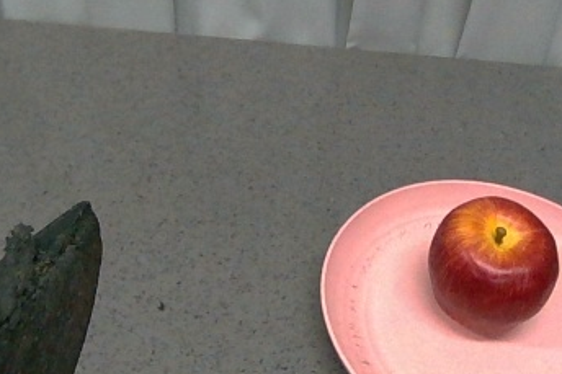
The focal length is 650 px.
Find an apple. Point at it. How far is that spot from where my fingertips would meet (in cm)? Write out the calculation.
Where the fingertips would meet: at (372, 226), depth ≈ 10.2 cm
Apple: at (494, 252), depth ≈ 39.5 cm
Ahead = object depth − fingertip depth = 39.5 − 10.2 = 29.3 cm
Right of the fingertips ≈ 10.3 cm
Down from the fingertips ≈ 6.9 cm
Total distance = √(ahead² + right² + down²) = √(29.3² + 10.3² + 6.9²) = 31.8 cm
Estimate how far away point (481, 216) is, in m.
0.41
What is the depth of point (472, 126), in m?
0.64
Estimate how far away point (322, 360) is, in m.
0.41
